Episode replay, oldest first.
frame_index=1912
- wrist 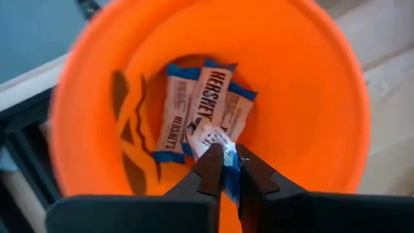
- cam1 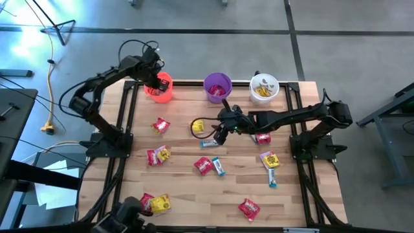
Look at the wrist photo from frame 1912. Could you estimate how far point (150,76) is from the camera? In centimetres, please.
around 17.9 cm
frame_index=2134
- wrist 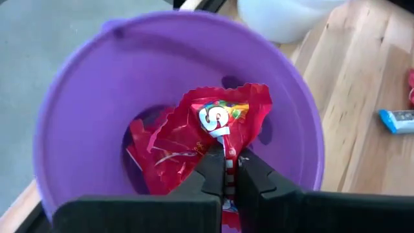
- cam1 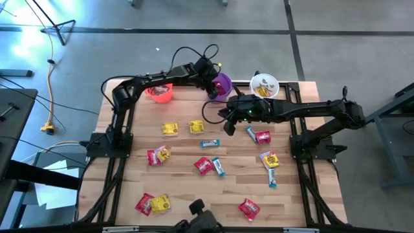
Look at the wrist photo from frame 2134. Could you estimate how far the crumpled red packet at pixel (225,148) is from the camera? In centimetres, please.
around 9.3 cm
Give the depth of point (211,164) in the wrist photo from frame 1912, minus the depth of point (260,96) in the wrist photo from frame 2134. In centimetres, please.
-2.3 cm
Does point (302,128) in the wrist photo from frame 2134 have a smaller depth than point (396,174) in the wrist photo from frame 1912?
yes
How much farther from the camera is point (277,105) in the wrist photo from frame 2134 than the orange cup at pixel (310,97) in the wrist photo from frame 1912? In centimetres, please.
2.0 cm
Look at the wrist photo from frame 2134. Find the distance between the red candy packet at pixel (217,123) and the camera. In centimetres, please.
around 9.7 cm
